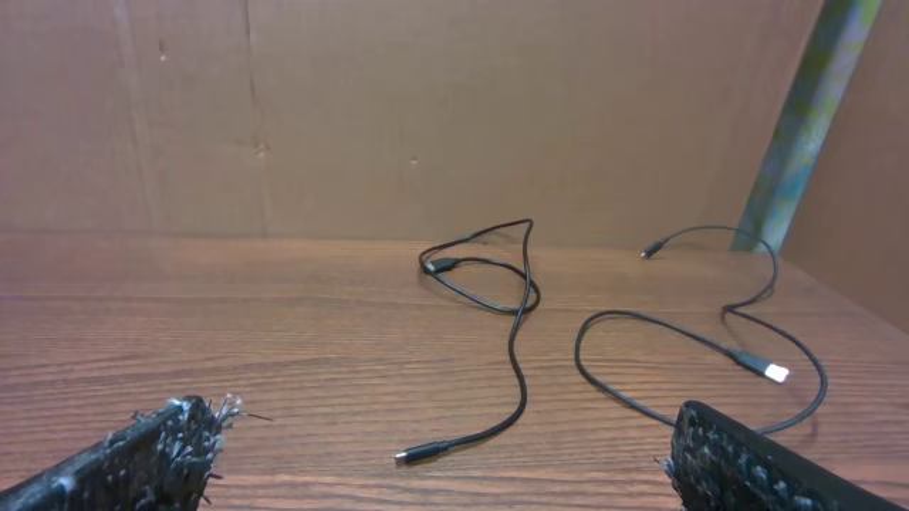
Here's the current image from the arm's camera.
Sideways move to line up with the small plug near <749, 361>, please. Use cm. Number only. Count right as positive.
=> +27.4
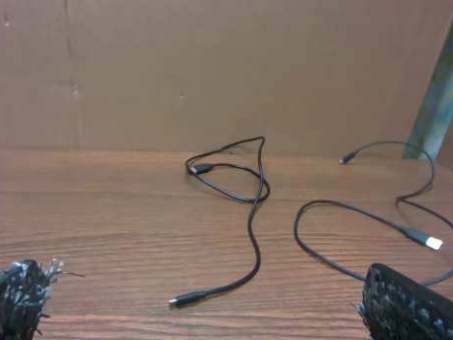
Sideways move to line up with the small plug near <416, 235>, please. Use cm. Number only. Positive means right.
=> +27.4
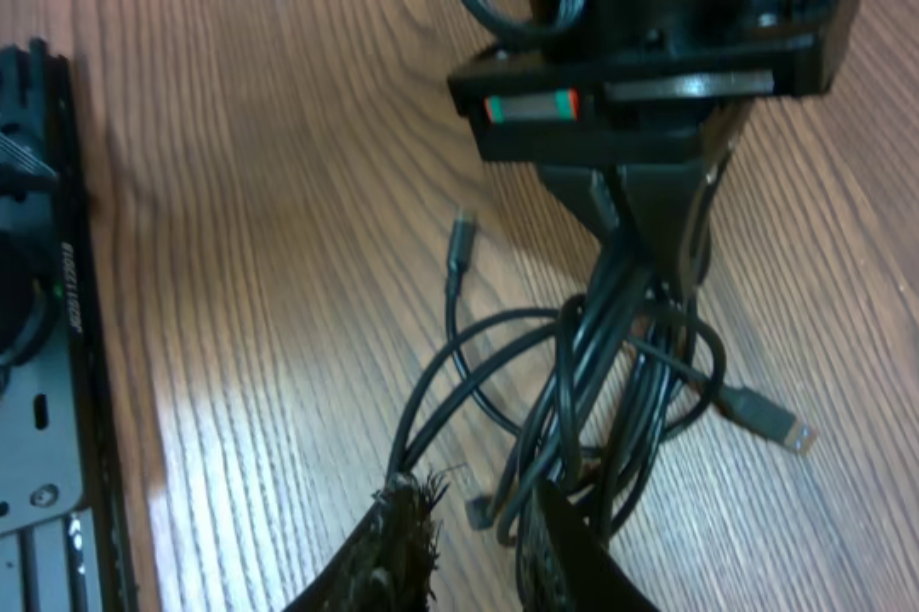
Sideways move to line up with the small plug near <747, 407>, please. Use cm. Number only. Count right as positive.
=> +10.9
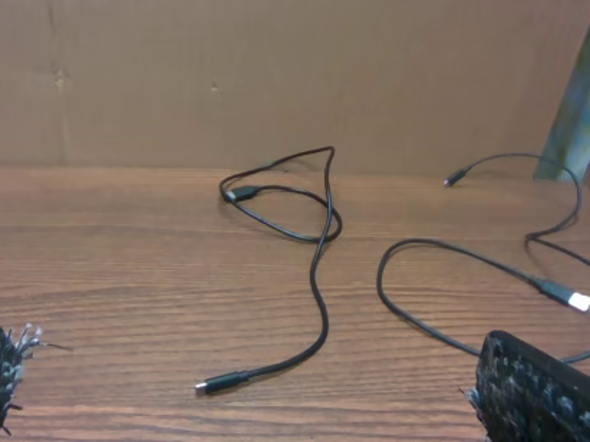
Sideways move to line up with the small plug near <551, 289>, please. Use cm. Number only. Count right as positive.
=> +27.3
